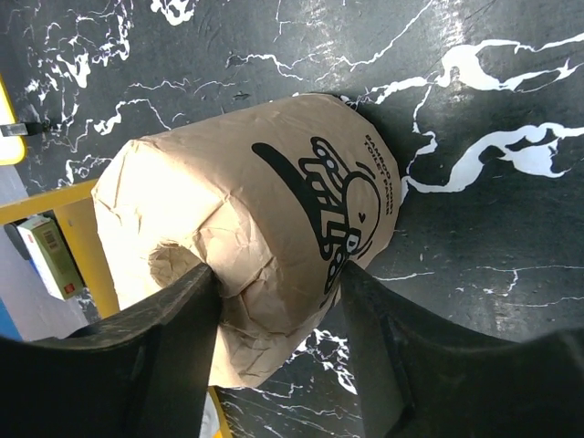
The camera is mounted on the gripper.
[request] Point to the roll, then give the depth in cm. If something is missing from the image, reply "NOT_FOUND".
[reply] [247, 201], 10.8 centimetres
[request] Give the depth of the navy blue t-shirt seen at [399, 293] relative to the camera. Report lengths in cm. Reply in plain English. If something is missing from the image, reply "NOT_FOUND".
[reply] NOT_FOUND
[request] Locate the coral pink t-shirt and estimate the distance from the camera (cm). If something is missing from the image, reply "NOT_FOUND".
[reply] NOT_FOUND
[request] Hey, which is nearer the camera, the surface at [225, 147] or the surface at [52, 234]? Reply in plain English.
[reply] That would be the surface at [225, 147].
